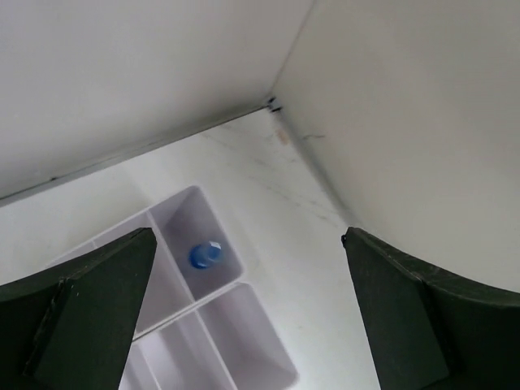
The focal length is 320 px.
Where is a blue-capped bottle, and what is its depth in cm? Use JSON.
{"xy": [206, 253], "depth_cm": 30.1}
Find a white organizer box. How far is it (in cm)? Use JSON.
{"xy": [206, 336], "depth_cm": 27.1}
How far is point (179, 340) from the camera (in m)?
0.353
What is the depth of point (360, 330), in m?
0.446
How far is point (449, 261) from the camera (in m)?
0.423
